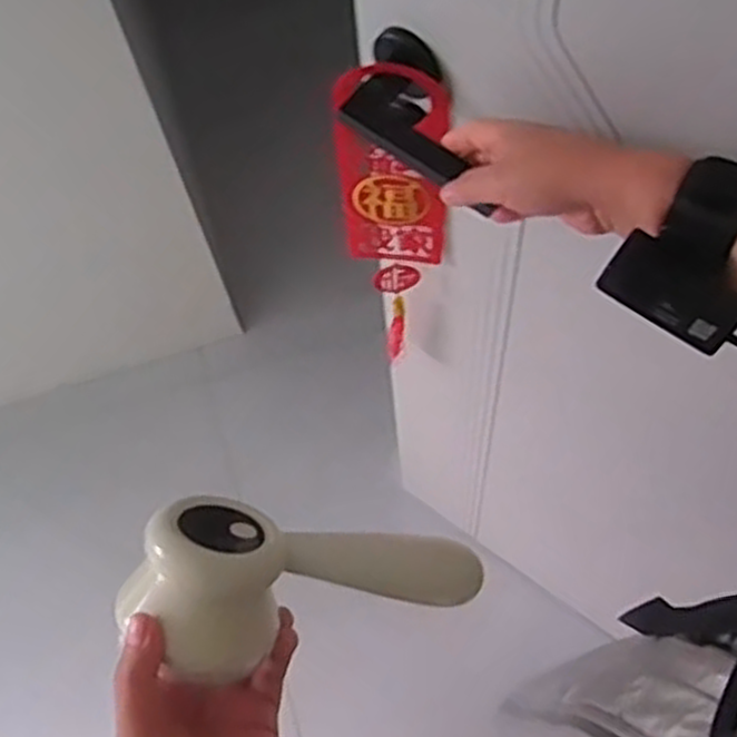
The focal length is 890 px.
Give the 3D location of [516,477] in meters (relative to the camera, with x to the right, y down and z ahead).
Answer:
(0.234, 0.172, 1.405)

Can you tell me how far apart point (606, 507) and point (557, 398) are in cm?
19.5

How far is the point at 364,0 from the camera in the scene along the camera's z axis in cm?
60.5

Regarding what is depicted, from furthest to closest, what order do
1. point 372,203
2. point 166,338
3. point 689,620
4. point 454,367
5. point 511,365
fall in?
point 166,338, point 511,365, point 454,367, point 372,203, point 689,620

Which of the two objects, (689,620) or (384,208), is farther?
(384,208)

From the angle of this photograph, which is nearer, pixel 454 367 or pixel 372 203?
pixel 372 203

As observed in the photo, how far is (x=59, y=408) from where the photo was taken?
1.547m

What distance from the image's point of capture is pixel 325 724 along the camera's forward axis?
57.51 inches

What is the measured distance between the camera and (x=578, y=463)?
4.526 ft

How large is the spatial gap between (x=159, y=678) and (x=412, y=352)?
0.645 m

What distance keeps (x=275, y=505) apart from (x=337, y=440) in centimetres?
17.1

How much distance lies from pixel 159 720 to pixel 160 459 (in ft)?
4.197

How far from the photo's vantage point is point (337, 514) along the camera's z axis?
1683 millimetres

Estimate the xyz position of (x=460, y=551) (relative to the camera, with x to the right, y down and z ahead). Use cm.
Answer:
(4.7, 9.4, 45.4)

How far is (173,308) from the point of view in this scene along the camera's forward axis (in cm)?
151.7

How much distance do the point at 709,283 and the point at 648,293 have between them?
1.20 inches

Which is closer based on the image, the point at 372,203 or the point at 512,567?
the point at 372,203

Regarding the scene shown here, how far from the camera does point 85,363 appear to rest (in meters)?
1.529

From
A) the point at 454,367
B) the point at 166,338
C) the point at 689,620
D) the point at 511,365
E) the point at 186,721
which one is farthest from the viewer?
the point at 166,338

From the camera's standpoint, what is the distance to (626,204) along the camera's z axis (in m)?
0.461

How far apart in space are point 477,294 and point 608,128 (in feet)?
1.002

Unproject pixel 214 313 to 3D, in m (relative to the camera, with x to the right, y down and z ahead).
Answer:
(-0.274, -0.098, 1.584)

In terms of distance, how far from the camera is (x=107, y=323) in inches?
58.94
